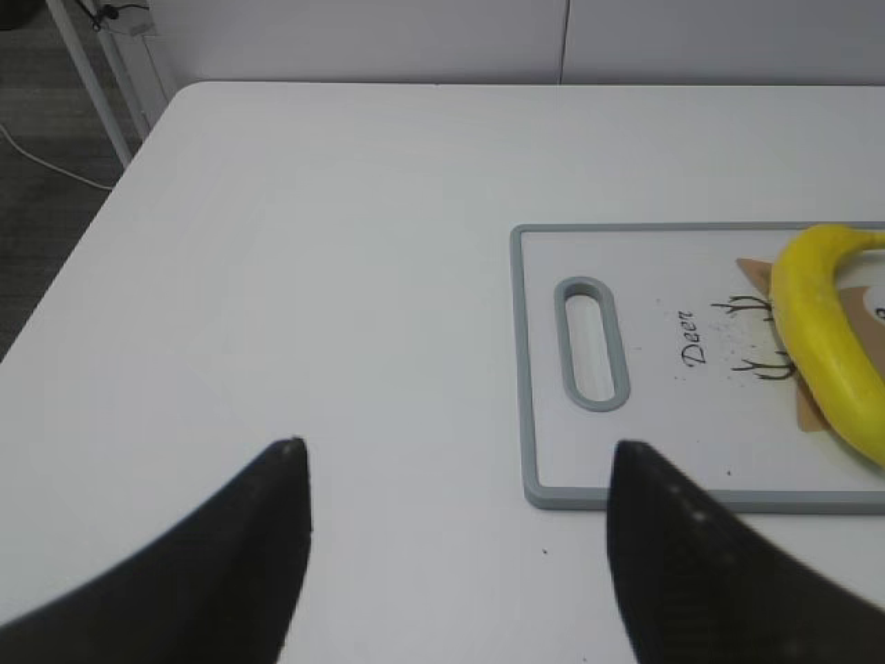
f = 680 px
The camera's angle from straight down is 41°.
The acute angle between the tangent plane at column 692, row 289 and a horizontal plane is 0°.
